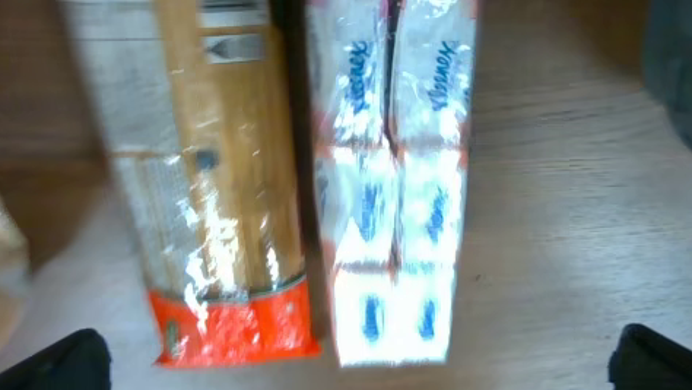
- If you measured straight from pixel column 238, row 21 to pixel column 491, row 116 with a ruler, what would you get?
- 13.4 centimeters
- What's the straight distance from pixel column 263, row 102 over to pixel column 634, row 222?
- 22.7 centimeters
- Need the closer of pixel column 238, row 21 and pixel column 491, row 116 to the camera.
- pixel column 238, row 21
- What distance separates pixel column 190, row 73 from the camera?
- 21.4 centimeters
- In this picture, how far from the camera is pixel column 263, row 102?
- 22.3 centimeters
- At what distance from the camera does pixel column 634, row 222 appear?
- 27.4 centimeters
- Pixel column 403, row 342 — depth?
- 22.3 centimeters
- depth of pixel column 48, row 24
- 23.3 centimeters
